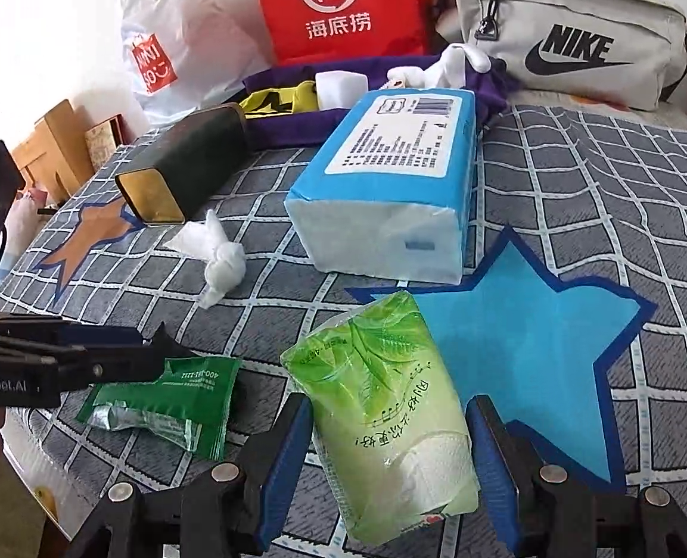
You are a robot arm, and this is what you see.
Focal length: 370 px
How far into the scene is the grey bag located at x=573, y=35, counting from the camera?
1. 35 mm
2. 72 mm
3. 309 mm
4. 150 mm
3. 309 mm
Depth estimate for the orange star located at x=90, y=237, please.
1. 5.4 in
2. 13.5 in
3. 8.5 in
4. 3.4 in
2. 13.5 in
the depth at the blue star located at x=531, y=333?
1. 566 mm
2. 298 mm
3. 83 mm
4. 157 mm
4. 157 mm
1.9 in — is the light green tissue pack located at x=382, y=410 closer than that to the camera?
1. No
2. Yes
1. No
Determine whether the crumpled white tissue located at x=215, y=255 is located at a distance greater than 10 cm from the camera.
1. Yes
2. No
1. Yes
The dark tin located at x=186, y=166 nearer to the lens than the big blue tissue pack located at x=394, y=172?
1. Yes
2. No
2. No
